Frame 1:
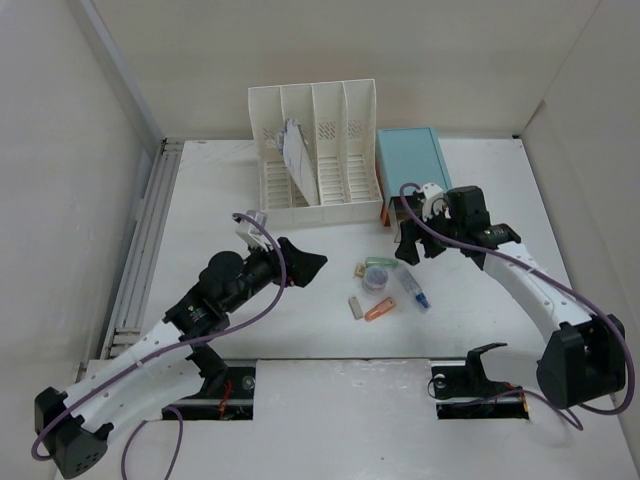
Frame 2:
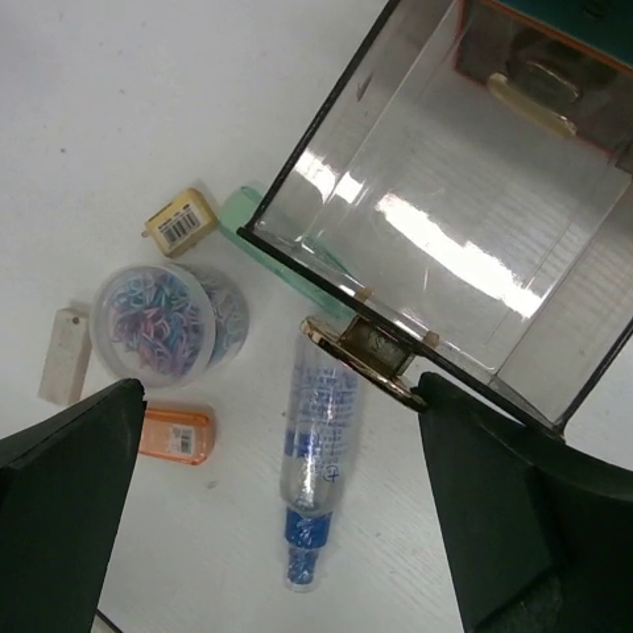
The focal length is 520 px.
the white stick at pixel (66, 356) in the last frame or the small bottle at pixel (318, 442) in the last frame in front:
the small bottle
